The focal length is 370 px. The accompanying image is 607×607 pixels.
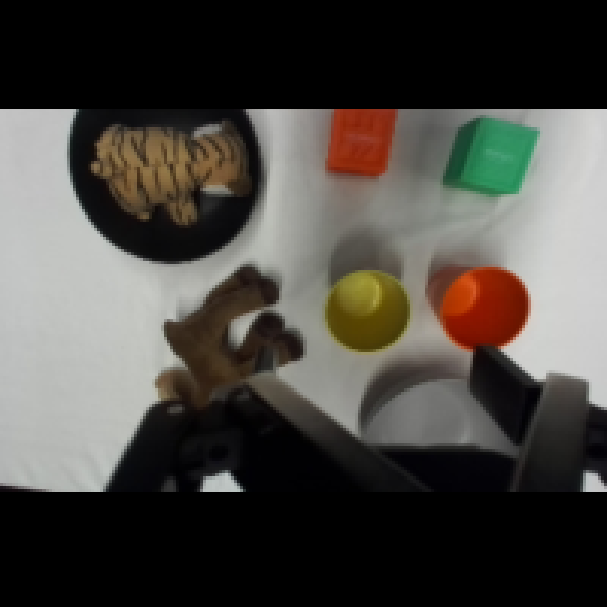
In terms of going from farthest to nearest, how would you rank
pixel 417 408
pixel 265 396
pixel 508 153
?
pixel 417 408 > pixel 508 153 > pixel 265 396

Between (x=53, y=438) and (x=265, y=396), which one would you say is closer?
(x=265, y=396)

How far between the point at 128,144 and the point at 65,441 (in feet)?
1.22

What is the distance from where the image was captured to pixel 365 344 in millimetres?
359

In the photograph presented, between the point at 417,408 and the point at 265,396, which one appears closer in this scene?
the point at 265,396

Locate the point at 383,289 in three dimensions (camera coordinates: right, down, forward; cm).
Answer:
(8.7, -1.5, 39.7)

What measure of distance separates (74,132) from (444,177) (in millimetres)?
352

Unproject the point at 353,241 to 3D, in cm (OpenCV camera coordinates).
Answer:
(5.4, -6.7, 39.6)

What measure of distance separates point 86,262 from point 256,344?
0.693 feet

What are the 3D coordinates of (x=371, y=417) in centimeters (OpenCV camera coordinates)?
(7.4, 12.3, 39.5)

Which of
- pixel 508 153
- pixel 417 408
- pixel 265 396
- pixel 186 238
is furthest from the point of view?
pixel 417 408

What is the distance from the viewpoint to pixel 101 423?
448 mm

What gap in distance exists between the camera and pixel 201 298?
41.3 centimetres

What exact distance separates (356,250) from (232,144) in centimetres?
16.4

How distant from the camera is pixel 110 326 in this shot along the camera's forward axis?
422mm

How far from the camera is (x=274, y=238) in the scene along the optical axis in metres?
0.40

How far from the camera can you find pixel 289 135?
1.236 ft

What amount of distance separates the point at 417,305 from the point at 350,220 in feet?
0.39

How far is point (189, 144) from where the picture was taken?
31.7 centimetres

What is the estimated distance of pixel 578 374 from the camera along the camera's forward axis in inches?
16.54

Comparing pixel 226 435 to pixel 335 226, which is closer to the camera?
pixel 226 435

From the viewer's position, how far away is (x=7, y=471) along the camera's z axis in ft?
1.53

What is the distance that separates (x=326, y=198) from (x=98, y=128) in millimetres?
224
